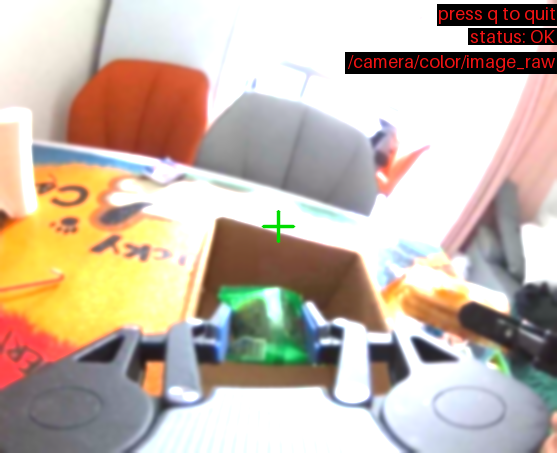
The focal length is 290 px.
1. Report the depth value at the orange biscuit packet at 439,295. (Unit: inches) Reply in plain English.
I'd say 6.5 in.
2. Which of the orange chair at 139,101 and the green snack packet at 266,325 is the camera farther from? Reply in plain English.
I'd go with the orange chair.
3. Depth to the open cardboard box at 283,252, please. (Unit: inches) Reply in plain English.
I'd say 11.2 in.
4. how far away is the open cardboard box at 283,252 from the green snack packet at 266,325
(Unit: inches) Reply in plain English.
Roughly 6.1 in.
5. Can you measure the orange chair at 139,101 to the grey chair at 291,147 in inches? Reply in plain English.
Best guess: 19.1 in.
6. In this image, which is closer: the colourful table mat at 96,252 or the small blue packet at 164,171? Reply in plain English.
It's the colourful table mat.
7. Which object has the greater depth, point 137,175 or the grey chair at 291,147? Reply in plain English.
The grey chair at 291,147, it's more distant.
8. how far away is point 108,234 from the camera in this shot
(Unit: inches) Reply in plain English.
Point 108,234 sits about 12.8 in away.
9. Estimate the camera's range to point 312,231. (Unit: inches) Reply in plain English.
Somewhere near 19.4 in.
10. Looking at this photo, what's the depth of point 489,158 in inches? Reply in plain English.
I'd say 57.5 in.
